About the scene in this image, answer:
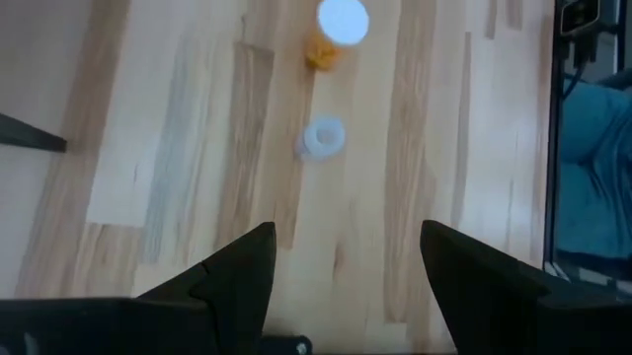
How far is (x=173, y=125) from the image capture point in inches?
11.21

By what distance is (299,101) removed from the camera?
0.32 metres

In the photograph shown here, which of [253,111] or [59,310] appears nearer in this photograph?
[59,310]

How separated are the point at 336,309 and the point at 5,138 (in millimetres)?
310

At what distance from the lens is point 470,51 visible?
1.272 ft

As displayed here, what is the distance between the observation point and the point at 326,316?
0.31 metres

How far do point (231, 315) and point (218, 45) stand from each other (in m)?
0.29

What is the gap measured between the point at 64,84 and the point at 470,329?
33.1 centimetres

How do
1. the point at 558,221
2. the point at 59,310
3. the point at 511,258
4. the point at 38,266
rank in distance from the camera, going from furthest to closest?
1. the point at 558,221
2. the point at 38,266
3. the point at 511,258
4. the point at 59,310

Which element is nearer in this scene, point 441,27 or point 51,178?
point 51,178

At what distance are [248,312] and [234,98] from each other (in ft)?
0.85

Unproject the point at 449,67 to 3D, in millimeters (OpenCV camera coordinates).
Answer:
(155, -135, 377)

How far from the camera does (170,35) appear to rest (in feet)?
0.95

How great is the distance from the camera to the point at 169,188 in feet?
0.92

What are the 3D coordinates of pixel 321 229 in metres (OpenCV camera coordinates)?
(0.002, 0.048, 0.318)

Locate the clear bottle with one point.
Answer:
[323,138]

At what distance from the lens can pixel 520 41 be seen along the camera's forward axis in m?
0.41

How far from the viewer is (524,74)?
411mm
